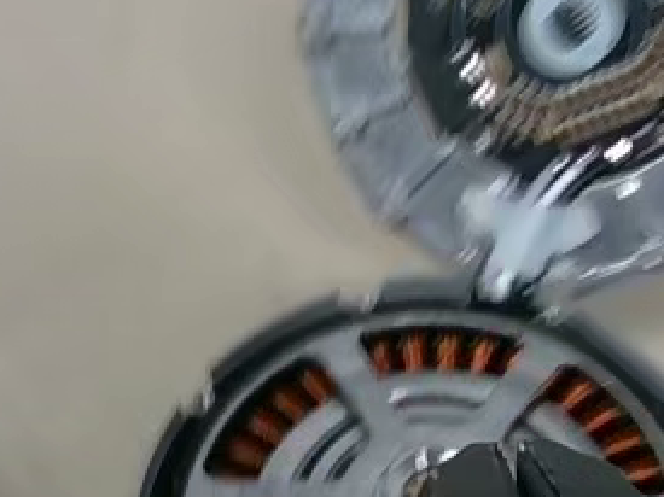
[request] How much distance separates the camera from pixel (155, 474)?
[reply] roughly 6.0 in
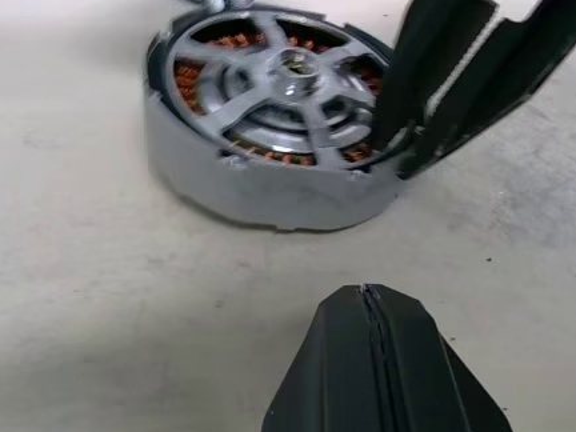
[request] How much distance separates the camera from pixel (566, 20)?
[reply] roughly 4.8 in
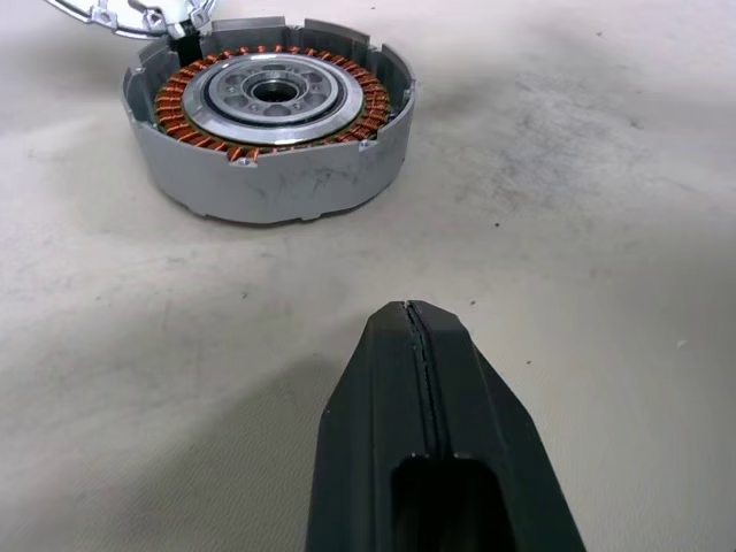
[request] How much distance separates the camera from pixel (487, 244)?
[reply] roughly 5.5 in
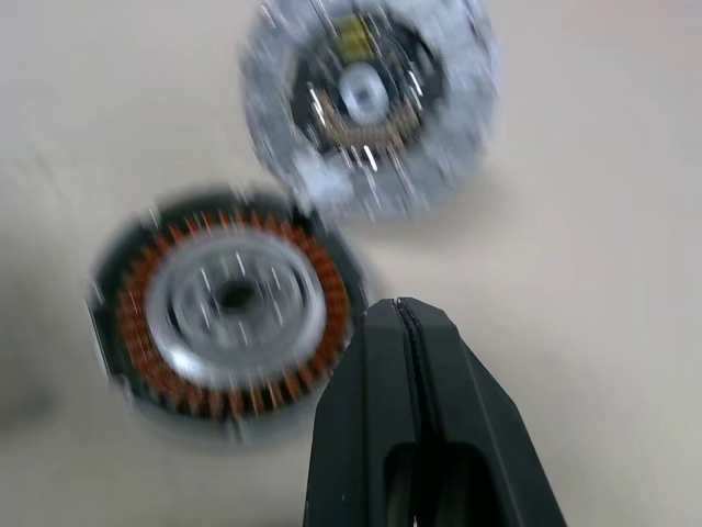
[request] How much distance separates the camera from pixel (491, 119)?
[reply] roughly 5.8 in
